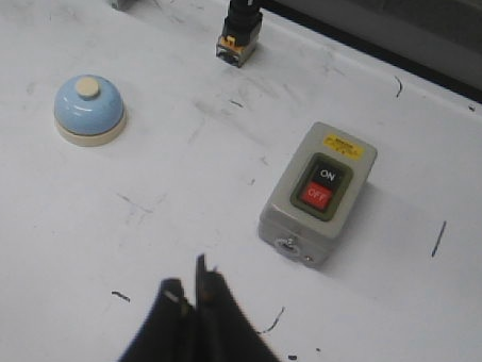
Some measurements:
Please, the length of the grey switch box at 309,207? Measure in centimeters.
~10.8 centimeters.
